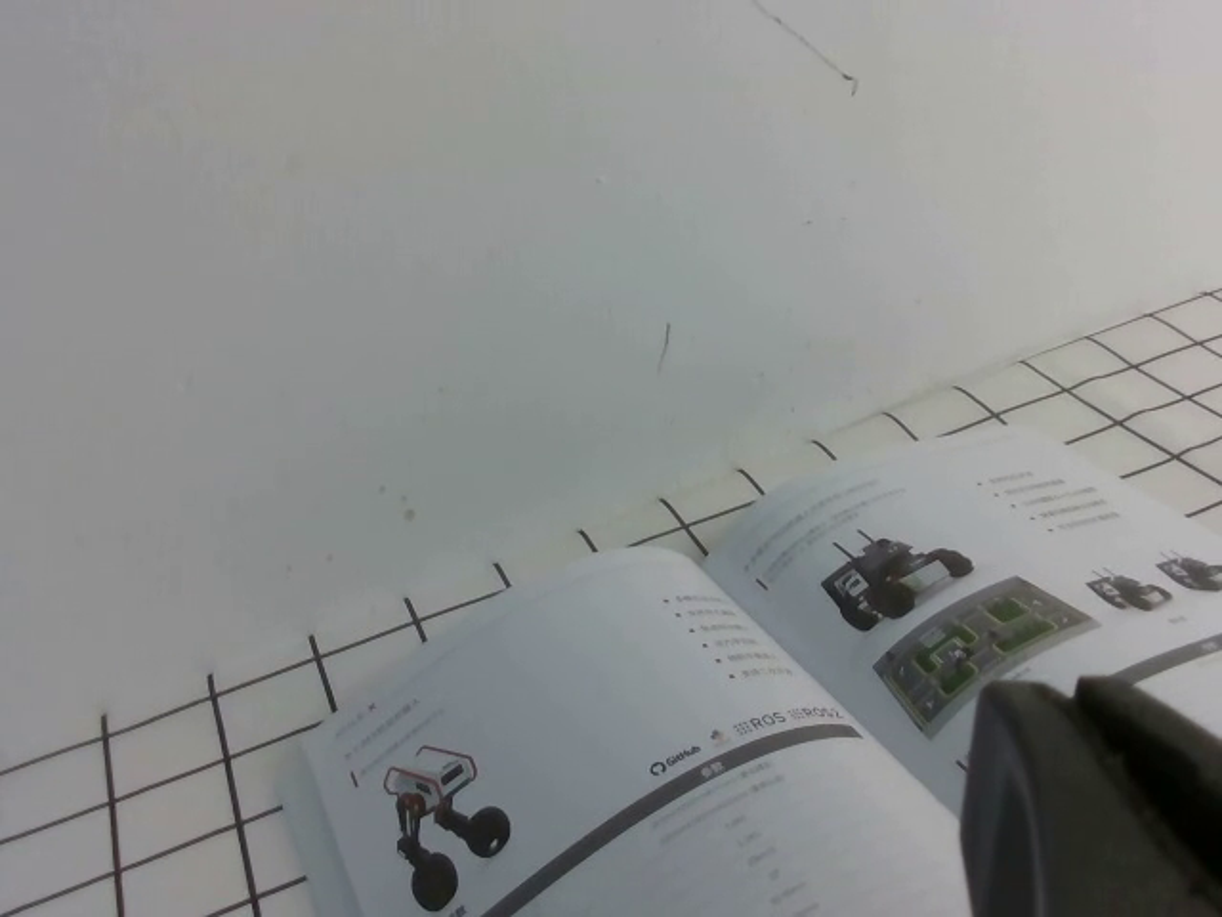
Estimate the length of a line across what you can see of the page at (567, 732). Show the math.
Actual size ~ 24.3 cm
Endpoints: (312, 732), (863, 732)
Size in pixels = 863 - 312 = 551 px
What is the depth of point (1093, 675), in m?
0.43
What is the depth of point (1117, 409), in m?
0.63
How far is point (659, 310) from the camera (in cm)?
57.4
